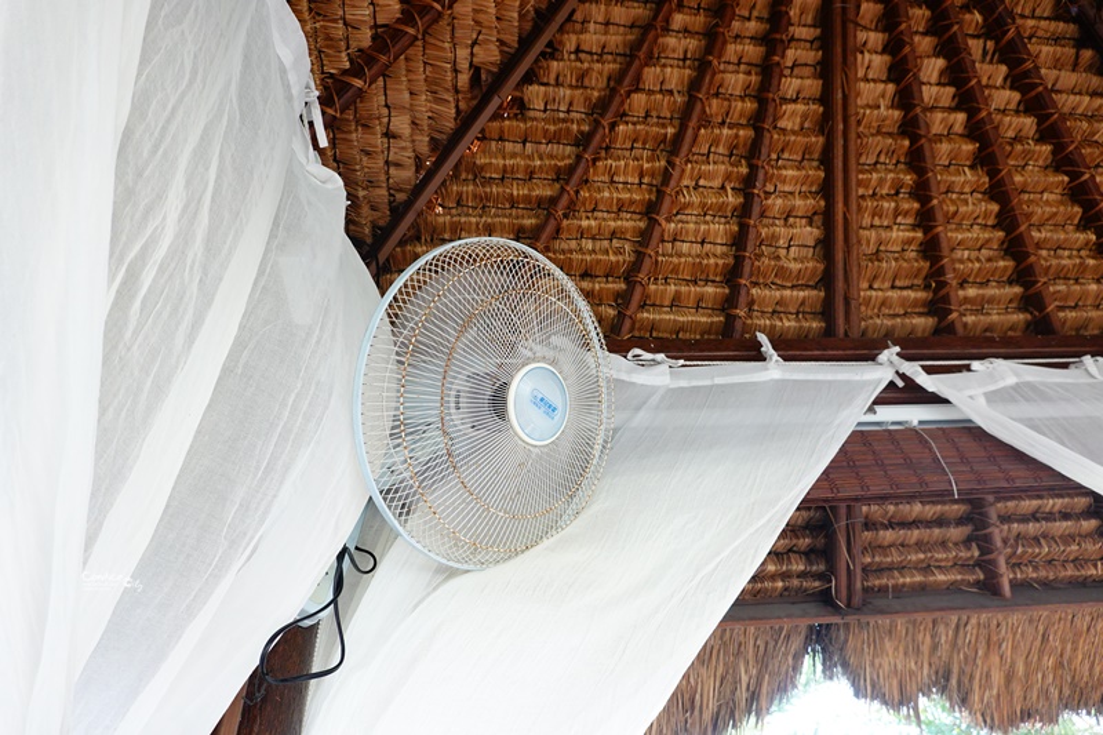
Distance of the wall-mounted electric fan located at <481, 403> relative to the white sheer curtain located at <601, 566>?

Straight line: 34 cm.

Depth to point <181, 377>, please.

That's 127 cm.

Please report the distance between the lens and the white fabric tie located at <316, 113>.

Roughly 176 cm.

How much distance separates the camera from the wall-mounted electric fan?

I'd estimate 165 cm.

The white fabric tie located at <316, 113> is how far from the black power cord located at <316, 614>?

Estimated: 75 cm.

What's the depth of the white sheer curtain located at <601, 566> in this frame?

It's about 178 cm away.

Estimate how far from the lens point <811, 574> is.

It's about 258 cm away.

